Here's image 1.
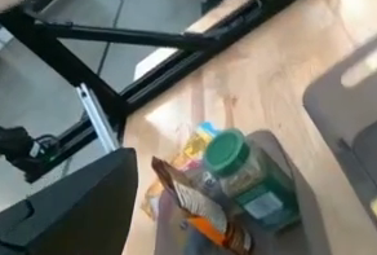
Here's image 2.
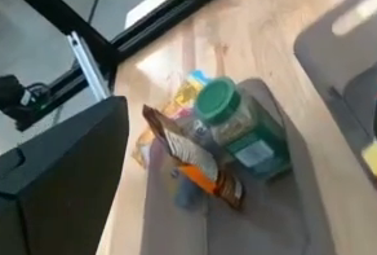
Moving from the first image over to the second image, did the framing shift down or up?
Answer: Down.
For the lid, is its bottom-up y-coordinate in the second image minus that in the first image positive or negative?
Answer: Positive.
